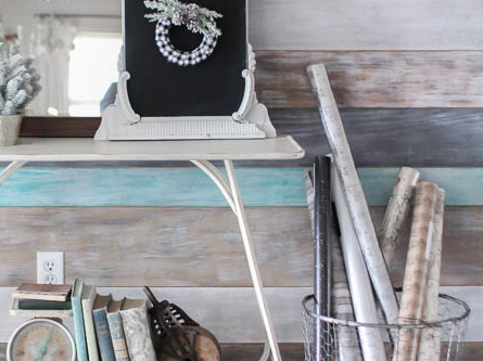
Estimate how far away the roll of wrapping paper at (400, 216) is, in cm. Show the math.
Edge pixels: (416, 168), (384, 261)
True span: about 25.8 cm
Span in pixels = sqrt((416 - 384)^2 + (261 - 168)^2) = 98 px
Focal length: about 850 px
Depth = focal length * true span / span in pixels = 850 * 25.8 / 98 = 223.8 cm
